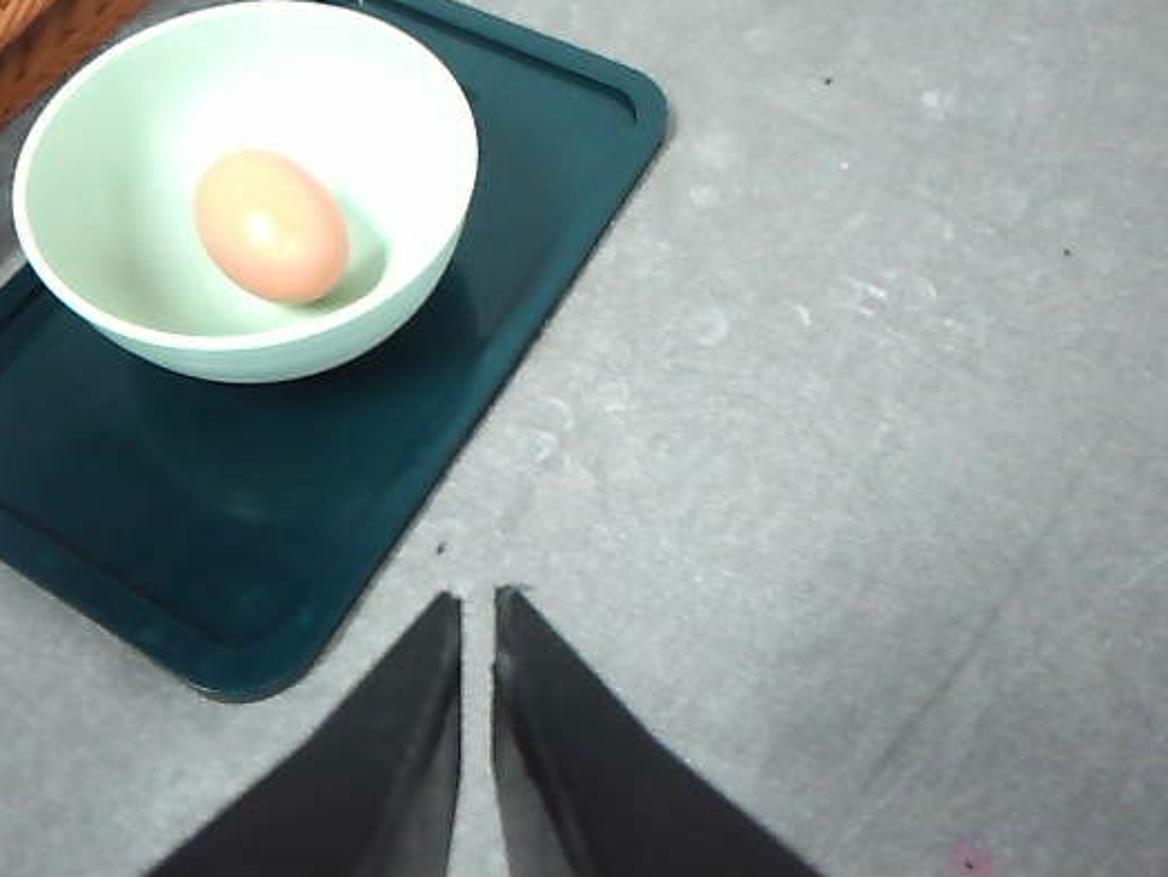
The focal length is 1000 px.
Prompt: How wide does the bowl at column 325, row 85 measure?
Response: About 12.7 cm

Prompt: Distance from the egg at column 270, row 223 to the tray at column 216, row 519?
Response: About 9.1 cm

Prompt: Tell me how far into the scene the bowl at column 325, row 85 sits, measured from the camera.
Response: About 33.1 cm

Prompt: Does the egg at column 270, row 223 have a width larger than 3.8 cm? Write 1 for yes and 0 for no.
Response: 1

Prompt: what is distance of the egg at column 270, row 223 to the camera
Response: About 31.0 cm

